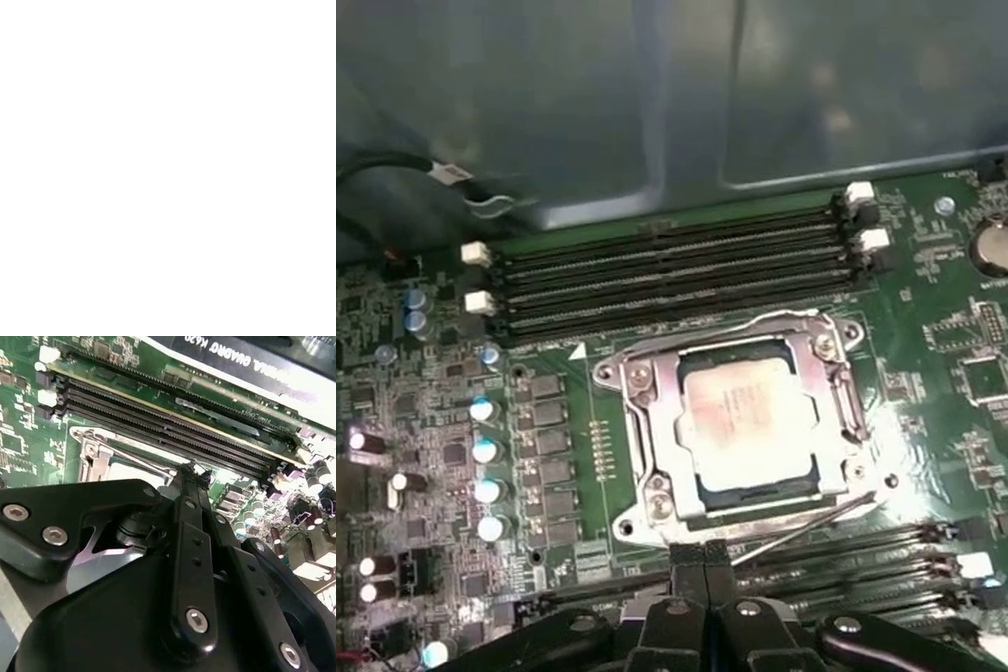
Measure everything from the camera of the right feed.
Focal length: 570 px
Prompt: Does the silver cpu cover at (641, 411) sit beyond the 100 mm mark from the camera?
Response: yes

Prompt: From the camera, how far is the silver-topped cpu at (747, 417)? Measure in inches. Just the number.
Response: 7.9

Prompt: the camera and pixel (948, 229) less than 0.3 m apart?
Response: yes

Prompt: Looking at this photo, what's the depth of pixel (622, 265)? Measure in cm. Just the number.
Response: 22.2

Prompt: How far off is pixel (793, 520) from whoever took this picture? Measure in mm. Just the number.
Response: 196

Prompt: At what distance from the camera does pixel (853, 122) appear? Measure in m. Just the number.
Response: 0.202

